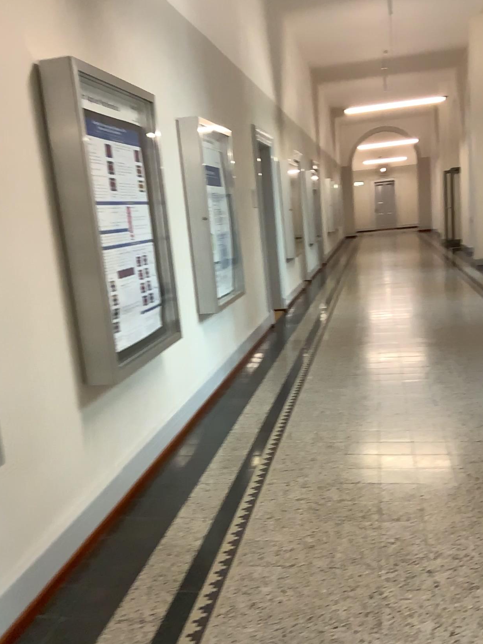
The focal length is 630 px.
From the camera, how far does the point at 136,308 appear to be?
3568 millimetres

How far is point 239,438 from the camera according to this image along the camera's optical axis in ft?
13.6

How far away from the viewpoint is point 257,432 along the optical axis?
421 centimetres

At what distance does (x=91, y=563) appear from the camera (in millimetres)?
2789

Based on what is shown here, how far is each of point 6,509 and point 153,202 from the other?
213 cm

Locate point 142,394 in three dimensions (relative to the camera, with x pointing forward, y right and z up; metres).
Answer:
(3.80, -0.60, -0.44)

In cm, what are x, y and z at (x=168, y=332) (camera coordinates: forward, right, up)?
(412, -47, -7)

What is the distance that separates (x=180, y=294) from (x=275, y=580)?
7.62ft

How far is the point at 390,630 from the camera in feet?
7.10

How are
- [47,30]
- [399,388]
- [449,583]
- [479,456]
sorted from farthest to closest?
[399,388] > [479,456] > [47,30] > [449,583]

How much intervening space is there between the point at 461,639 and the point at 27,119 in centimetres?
260

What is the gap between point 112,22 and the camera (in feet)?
12.0

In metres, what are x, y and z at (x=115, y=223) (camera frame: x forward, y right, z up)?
(3.36, -0.67, 0.52)

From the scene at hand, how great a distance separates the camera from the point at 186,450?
408cm

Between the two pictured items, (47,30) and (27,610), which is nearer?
(27,610)

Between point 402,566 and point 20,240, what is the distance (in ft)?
6.72

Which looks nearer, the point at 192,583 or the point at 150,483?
the point at 192,583

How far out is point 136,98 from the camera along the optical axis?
369 cm

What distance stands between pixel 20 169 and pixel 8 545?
1.50 metres

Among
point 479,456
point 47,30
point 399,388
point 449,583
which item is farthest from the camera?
point 399,388

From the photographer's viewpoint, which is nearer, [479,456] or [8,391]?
[8,391]

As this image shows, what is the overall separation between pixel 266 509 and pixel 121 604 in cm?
91

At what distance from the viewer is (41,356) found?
2.69 meters
